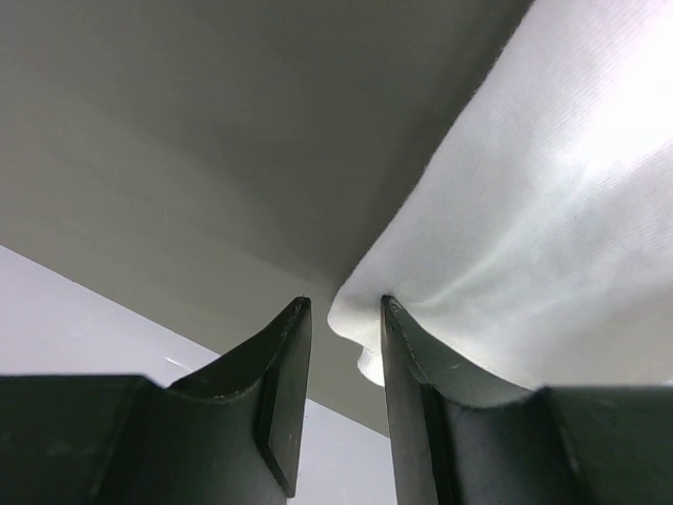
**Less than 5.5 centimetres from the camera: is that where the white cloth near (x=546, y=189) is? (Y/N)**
N

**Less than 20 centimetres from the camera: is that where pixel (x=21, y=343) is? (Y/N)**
N

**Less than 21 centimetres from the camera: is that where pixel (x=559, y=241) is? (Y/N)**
Y

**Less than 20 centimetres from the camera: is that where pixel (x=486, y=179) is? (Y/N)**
Y

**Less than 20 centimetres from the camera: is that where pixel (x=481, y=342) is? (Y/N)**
Y

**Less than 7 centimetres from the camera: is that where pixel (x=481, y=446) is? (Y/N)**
Y

